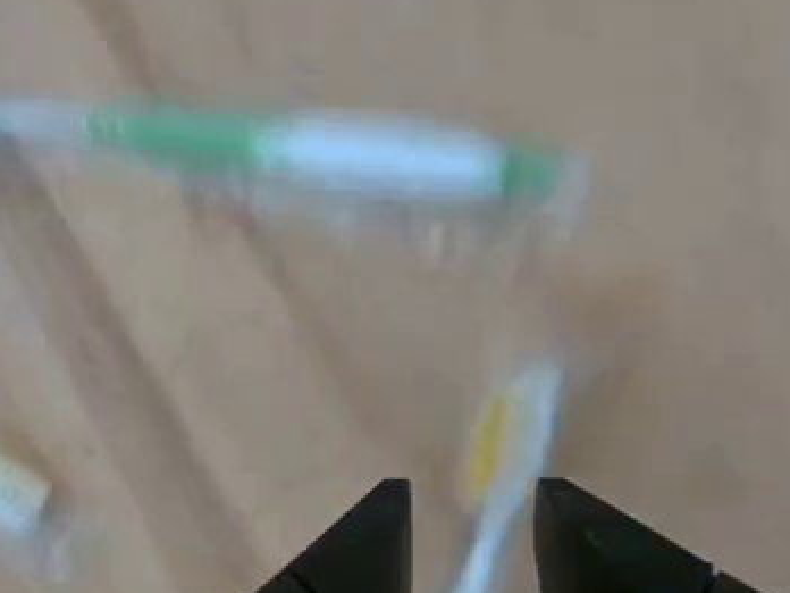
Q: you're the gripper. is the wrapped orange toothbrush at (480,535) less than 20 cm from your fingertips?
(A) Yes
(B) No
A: A
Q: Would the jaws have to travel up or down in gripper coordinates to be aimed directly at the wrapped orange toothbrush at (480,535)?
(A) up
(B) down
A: B
